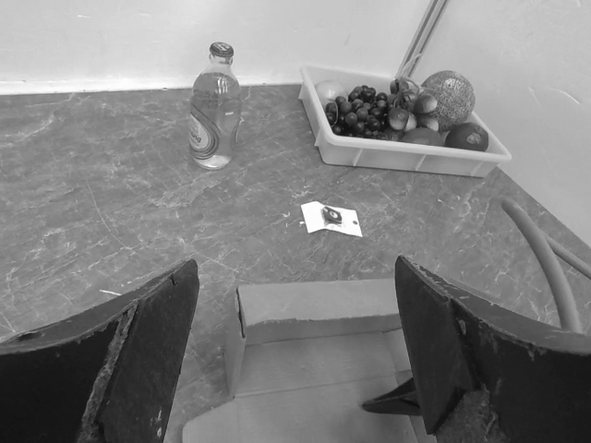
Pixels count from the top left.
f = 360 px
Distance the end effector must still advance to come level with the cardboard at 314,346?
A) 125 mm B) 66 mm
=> B)
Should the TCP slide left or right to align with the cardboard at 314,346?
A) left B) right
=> B)
